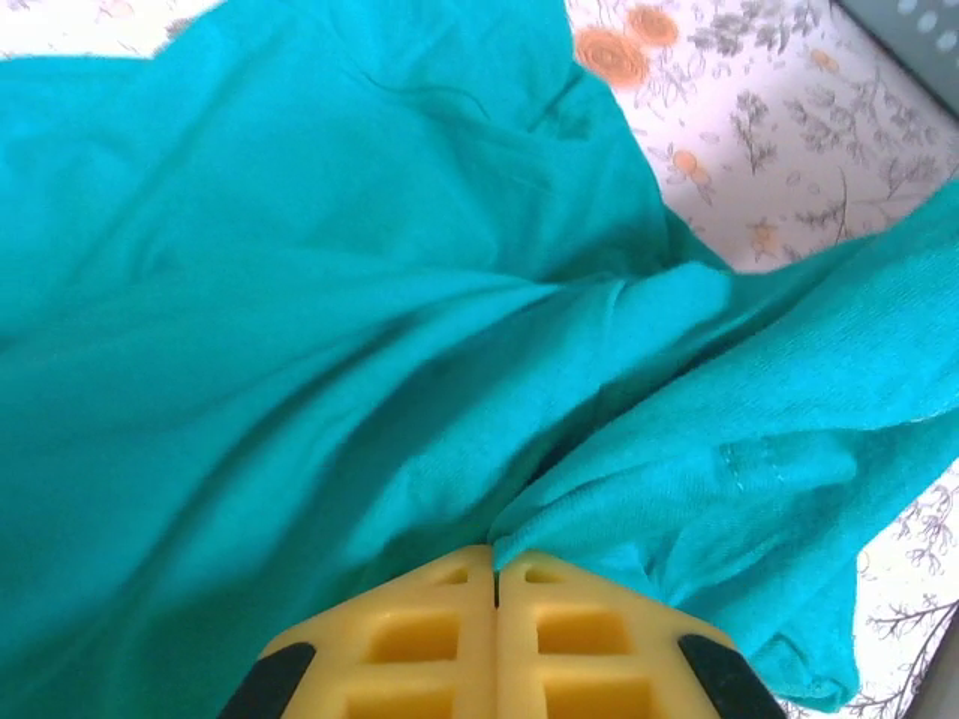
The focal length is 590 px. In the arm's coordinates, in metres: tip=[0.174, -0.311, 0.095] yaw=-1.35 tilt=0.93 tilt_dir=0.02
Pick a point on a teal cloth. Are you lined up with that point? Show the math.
Teal cloth: at (361, 307)
Where the gripper would land if lowered straight down: (430, 600)
Offset right in the picture ≈ -0.026 m
Offset up in the picture ≈ 0.055 m
Picture right, in the arm's axes = (cos(yaw), sin(yaw)) = (cos(-1.35), sin(-1.35)) = (0.219, -0.976)
Picture up, in the arm's axes = (-sin(yaw), cos(yaw)) = (0.976, 0.219)
Move = offset right · picture right + offset up · picture up = -0.026 · (0.219, -0.976) + 0.055 · (0.976, 0.219) = (0.048, 0.037) m
Target = tip + move = (0.174, -0.311) + (0.048, 0.037) = (0.222, -0.274) m
Length of the move = √(0.048² + 0.037²) = 0.061 m
Lined up (within 0.02 m)? 0.061 ≥ 0.02, so no
